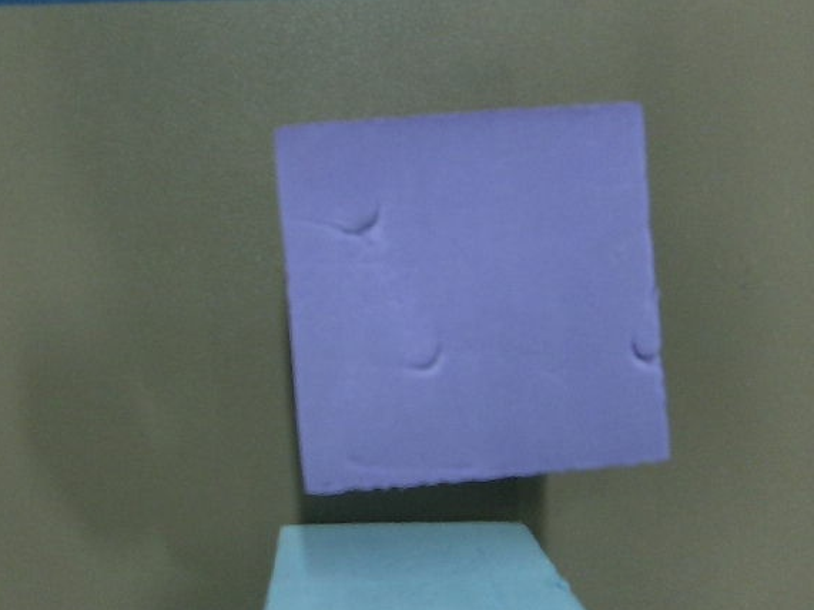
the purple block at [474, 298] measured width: 6 cm
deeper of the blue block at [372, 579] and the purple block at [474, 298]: the blue block
